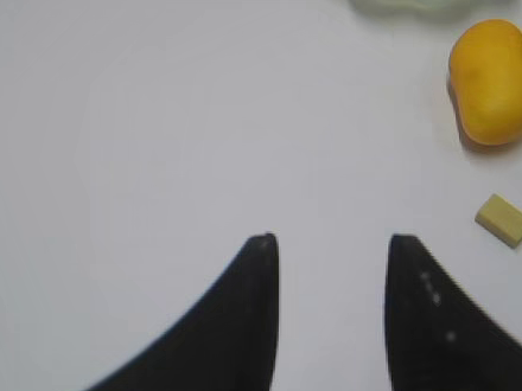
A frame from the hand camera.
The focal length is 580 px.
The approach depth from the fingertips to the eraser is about 247mm.
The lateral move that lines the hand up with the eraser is 117mm right.
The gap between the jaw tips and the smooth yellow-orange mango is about 342mm.
